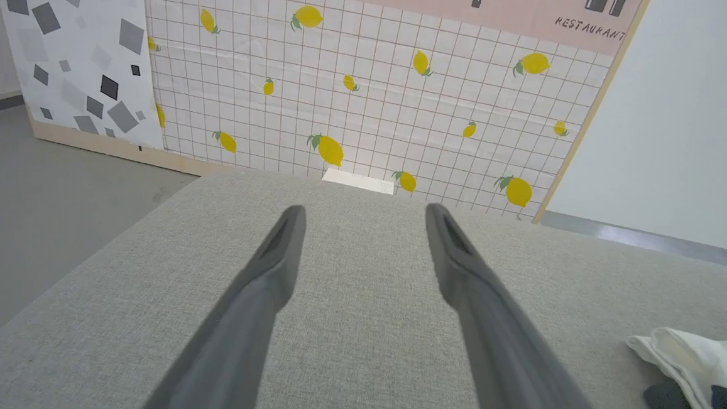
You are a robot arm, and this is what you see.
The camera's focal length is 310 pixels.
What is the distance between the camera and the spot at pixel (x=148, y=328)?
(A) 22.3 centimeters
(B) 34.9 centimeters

(A) 22.3 centimeters

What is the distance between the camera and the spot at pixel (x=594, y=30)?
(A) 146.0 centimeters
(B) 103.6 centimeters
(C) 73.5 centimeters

(C) 73.5 centimeters

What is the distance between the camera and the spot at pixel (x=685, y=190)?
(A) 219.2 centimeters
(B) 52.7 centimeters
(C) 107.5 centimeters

(C) 107.5 centimeters

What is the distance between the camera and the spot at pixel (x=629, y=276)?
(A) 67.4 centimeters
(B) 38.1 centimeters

(B) 38.1 centimeters

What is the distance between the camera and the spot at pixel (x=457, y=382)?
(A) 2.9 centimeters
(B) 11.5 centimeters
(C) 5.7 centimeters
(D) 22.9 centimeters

(D) 22.9 centimeters

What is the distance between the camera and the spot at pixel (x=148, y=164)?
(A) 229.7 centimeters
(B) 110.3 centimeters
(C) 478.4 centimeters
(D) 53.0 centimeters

(B) 110.3 centimeters

